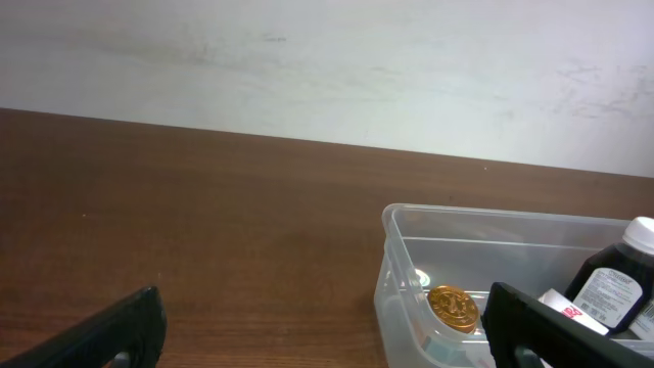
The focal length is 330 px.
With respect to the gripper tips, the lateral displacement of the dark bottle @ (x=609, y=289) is 26cm to the right.
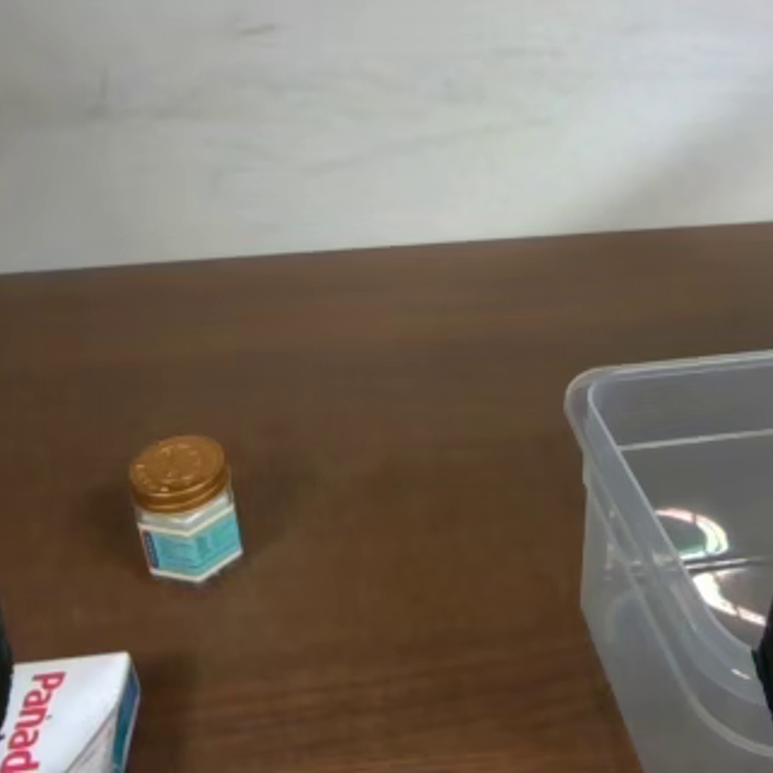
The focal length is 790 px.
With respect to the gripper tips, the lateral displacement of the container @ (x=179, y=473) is 8cm to the left.
